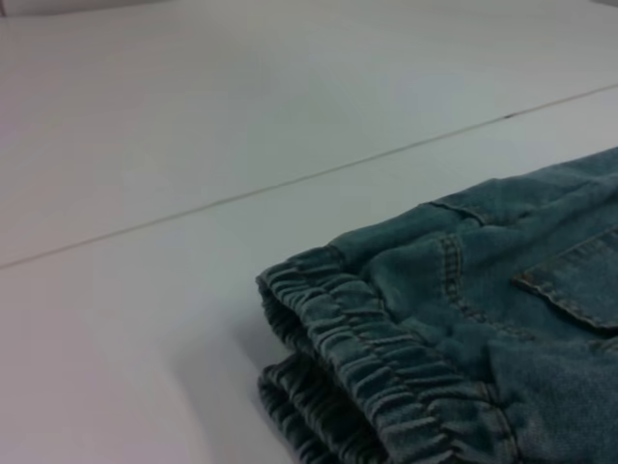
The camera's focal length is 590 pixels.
Q: Hey, which is nearer the camera, point (463, 252) or the gathered waist at (386, 377)? Answer in a sentence.
A: Measured from the camera, the closer of point (463, 252) and the gathered waist at (386, 377) is the gathered waist at (386, 377).
Q: Camera distance of point (519, 447)? Round it. Answer in a sentence.
A: In this image, the depth of point (519, 447) is roughly 20 cm.
Q: Point (269, 69) nearer to the lens than point (73, 338)?
A: no
Q: How far is point (184, 50) from me, looking through this camera? Round it. Tell me briefly.
A: Looking through the camera, point (184, 50) is about 67 cm away.
